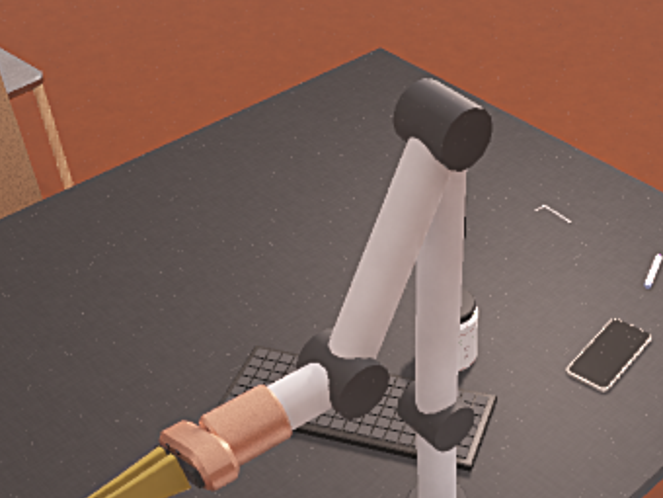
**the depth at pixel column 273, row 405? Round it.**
90 cm

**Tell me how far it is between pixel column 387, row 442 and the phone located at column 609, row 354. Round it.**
35 cm

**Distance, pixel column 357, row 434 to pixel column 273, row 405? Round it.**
46 cm

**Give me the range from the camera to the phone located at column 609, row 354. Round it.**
143 cm

